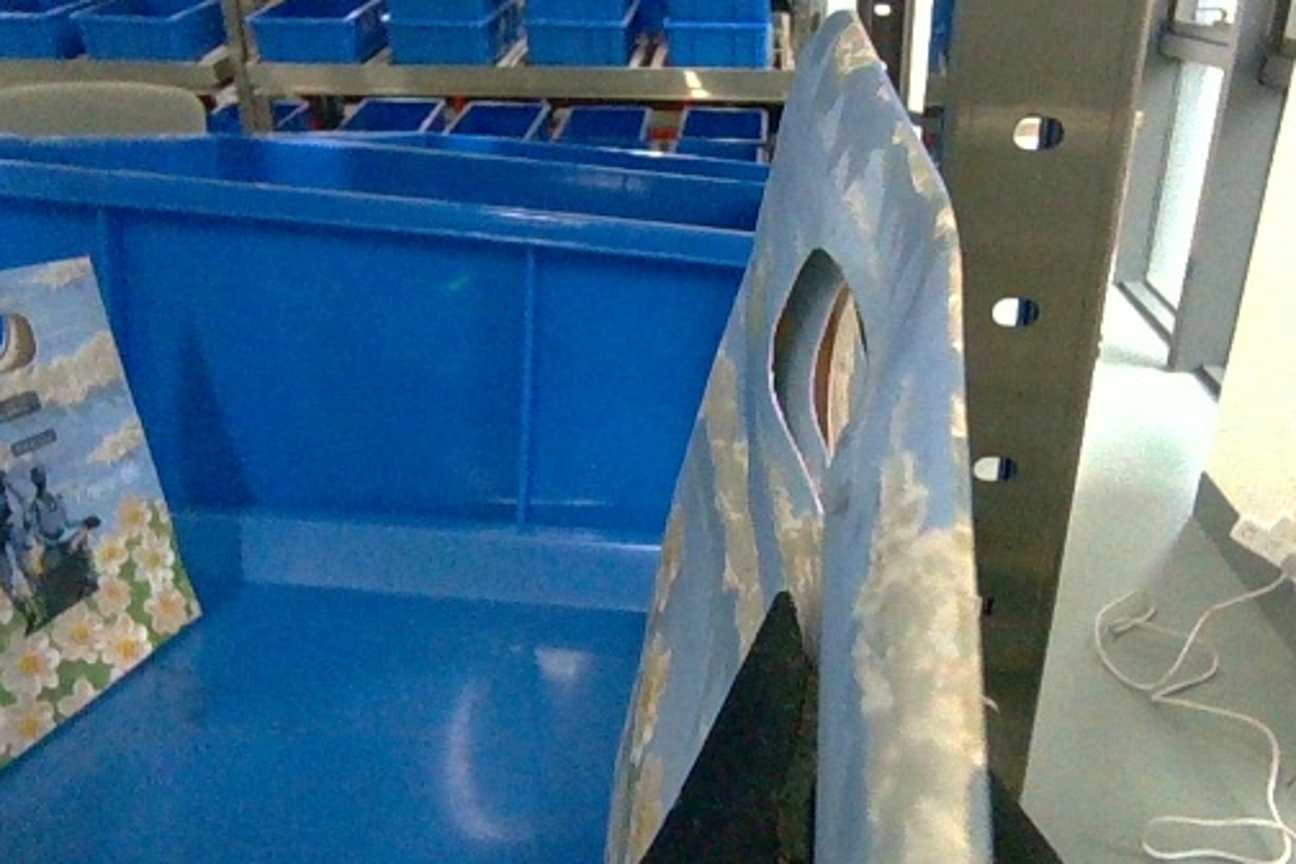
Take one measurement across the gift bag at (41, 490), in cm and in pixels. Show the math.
True span ~ 16.9 cm
Edges: (41, 266), (41, 741)
Span in pixels = 741 - 266 = 475 px
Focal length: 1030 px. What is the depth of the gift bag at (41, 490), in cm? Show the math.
Depth = focal length * true span / span in pixels = 1030 * 16.9 / 475 = 36.6 cm
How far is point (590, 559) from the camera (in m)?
0.469
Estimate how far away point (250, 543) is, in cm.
47.7
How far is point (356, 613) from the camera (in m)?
0.454
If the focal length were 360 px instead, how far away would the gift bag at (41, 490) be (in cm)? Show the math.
Depth = focal length * true span / span in pixels = 360 * 16.9 / 475 = 12.8 cm
